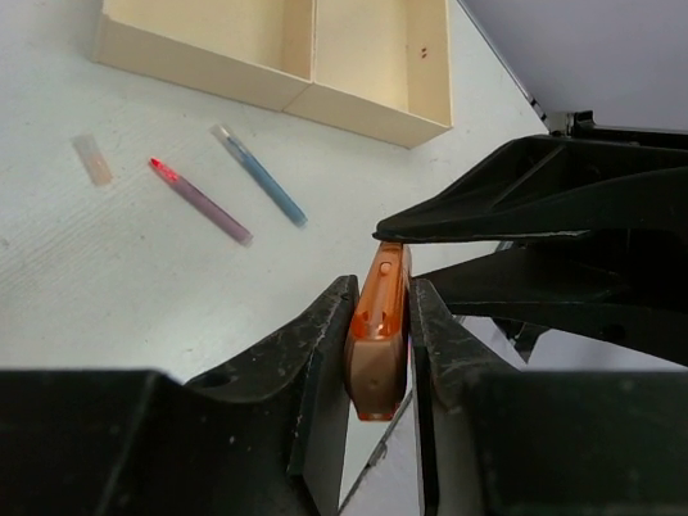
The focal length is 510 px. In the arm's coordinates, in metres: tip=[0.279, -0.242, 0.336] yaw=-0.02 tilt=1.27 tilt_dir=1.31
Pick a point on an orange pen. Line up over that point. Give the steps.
Orange pen: pixel (378, 338)
Where the gripper would land: (382, 289)
Error right in the image ≈ -0.021 m
Error up in the image ≈ -0.017 m
Image right, in the arm's axes = (cos(yaw), sin(yaw)) = (cos(-0.02), sin(-0.02)) = (1.000, -0.020)
Image up, in the arm's axes = (-sin(yaw), cos(yaw)) = (0.020, 1.000)
Move = error right × image right + error up × image up = -0.021 × (1.000, -0.020) + (-0.017) × (0.020, 1.000) = (-0.021, -0.017) m
New position = tip + move = (0.279, -0.242) + (-0.021, -0.017) = (0.258, -0.259) m
Length of the move = √((-0.021)² + (-0.017)²) = 0.027 m
Lined up already (within 0.02 m)? 0.027 ≥ 0.02, so no
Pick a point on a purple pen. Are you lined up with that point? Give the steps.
Purple pen: pixel (175, 180)
Where the gripper would land: (382, 289)
Error right in the image ≈ -0.004 m
Error up in the image ≈ 0.142 m
Image right, in the arm's axes = (cos(yaw), sin(yaw)) = (cos(-0.02), sin(-0.02)) = (1.000, -0.020)
Image up, in the arm's axes = (-sin(yaw), cos(yaw)) = (0.020, 1.000)
Move = error right × image right + error up × image up = -0.004 × (1.000, -0.020) + 0.142 × (0.020, 1.000) = (-0.001, 0.142) m
New position = tip + move = (0.279, -0.242) + (-0.001, 0.142) = (0.278, -0.100) m
Length of the move = √((-0.001)² + 0.142²) = 0.142 m
Lined up (within 0.02 m)? 0.142 ≥ 0.02, so no
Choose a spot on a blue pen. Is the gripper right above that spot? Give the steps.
Blue pen: pixel (238, 150)
Where the gripper would land: (382, 289)
Error right in the image ≈ 0.046 m (measured parallel to the ground, though from here the point appears left of the landing spot)
Error up in the image ≈ 0.185 m
Image right, in the arm's axes = (cos(yaw), sin(yaw)) = (cos(-0.02), sin(-0.02)) = (1.000, -0.020)
Image up, in the arm's axes = (-sin(yaw), cos(yaw)) = (0.020, 1.000)
Move = error right × image right + error up × image up = 0.046 × (1.000, -0.020) + 0.185 × (0.020, 1.000) = (0.050, 0.184) m
New position = tip + move = (0.279, -0.242) + (0.050, 0.184) = (0.329, -0.058) m
Length of the move = √(0.050² + 0.184²) = 0.191 m
Lined up (within 0.02 m)? 0.191 ≥ 0.02, so no
